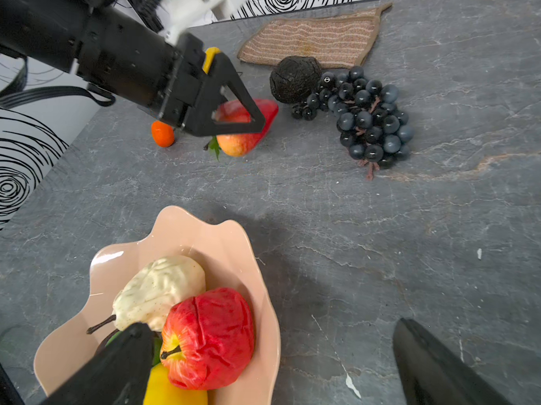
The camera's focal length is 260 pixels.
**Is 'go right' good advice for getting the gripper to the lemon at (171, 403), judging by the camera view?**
no

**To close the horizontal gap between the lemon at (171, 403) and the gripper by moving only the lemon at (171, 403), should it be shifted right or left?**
right

